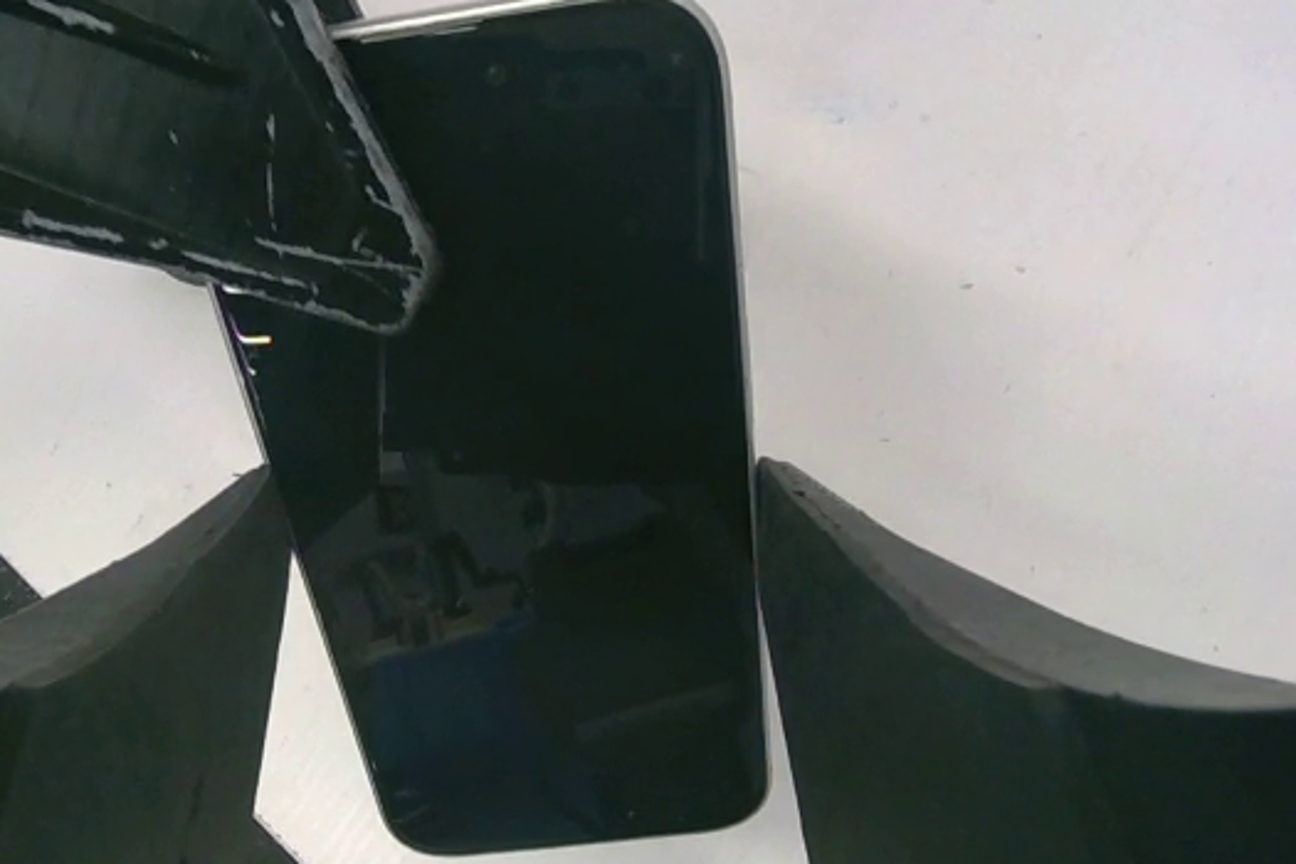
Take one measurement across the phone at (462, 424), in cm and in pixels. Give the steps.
Physical size ~ 6.9 cm
Edges: (265, 439), (747, 404)
Size in the image = sqrt((747 - 265)**2 + (439 - 404)**2) = 483 px
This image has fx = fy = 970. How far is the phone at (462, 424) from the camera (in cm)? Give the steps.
Depth = focal length * physical size / size in the image = 970 * 6.9 / 483 = 13.9 cm
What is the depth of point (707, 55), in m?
0.118
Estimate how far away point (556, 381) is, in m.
0.134
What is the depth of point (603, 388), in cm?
13.4
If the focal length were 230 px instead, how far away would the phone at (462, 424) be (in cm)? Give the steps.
Depth = focal length * physical size / size in the image = 230 * 6.9 / 483 = 3.3 cm
